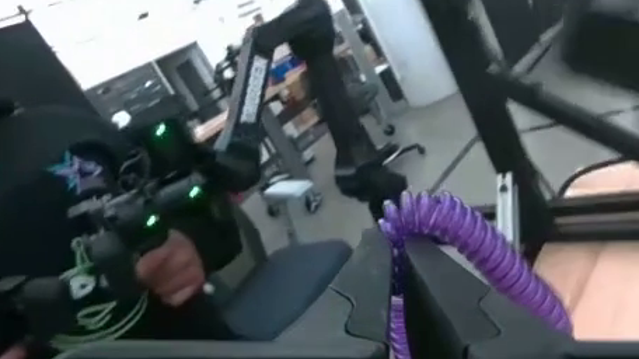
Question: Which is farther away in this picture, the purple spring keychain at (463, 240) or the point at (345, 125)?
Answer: point at (345, 125)

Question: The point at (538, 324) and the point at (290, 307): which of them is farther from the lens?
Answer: point at (290, 307)

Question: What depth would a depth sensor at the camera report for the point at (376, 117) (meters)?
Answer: 3.859

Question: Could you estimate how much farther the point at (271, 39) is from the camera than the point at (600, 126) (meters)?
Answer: 0.218

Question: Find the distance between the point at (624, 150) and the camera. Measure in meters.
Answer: 0.428

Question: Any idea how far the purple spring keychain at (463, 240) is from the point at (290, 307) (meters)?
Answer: 1.316

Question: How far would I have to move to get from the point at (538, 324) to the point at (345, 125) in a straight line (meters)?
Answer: 0.629

